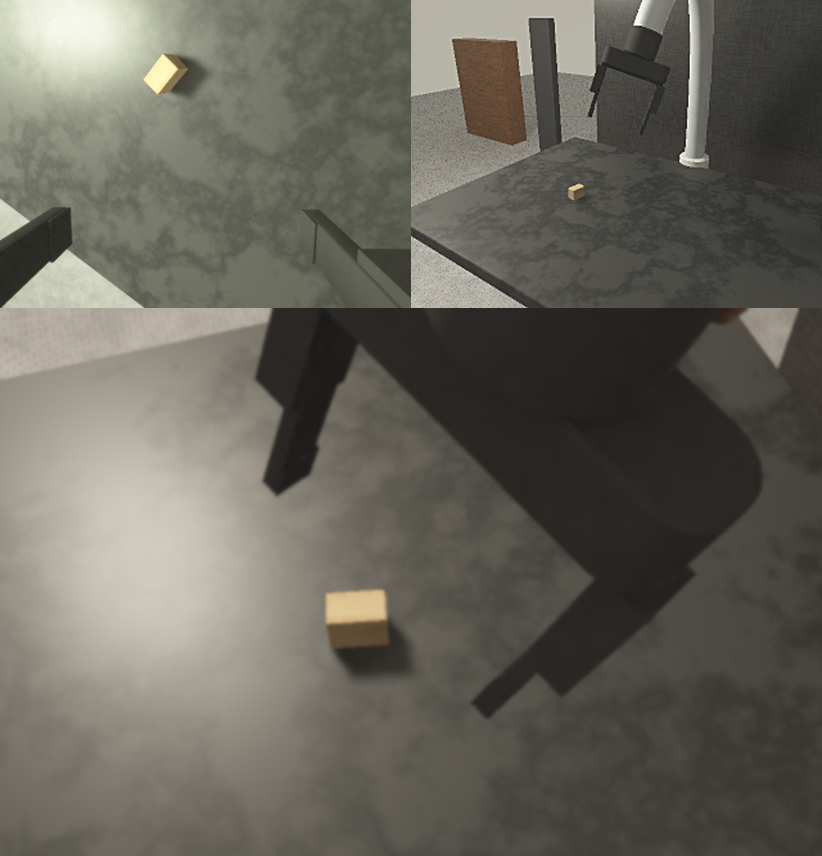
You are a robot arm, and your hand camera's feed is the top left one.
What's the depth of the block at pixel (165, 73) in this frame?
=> That's 33.6 centimeters.
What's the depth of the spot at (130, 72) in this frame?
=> That's 38.0 centimeters.
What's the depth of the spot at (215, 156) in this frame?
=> That's 37.1 centimeters.
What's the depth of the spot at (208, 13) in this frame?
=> That's 33.4 centimeters.
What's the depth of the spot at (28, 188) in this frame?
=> That's 48.0 centimeters.
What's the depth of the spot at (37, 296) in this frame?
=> That's 154.3 centimeters.
